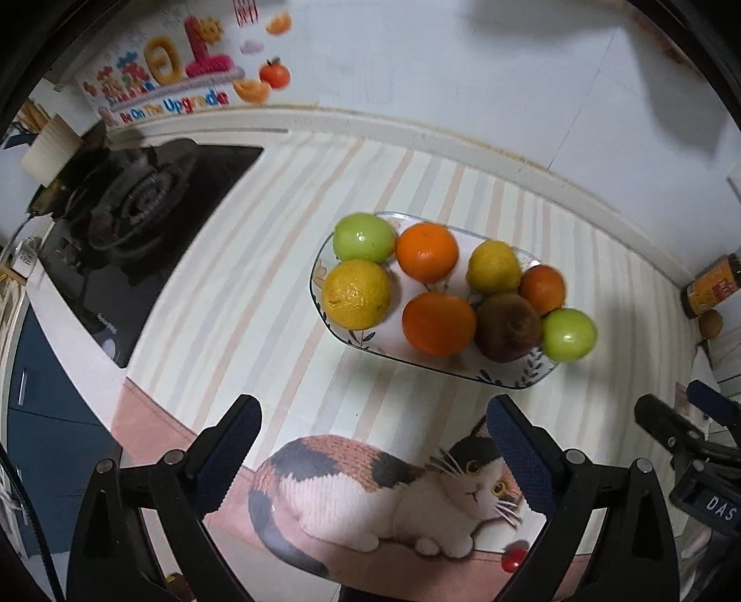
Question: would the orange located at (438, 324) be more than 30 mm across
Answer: yes

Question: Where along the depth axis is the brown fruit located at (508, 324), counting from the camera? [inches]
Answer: Maybe 8.7 in.

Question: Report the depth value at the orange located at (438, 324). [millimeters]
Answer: Its depth is about 222 mm.

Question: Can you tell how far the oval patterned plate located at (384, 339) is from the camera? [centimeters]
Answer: Its depth is about 26.8 cm.

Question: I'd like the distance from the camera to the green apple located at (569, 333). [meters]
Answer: It's roughly 0.208 m from the lens.

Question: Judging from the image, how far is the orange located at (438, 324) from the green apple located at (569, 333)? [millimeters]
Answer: Roughly 123 mm in a straight line.

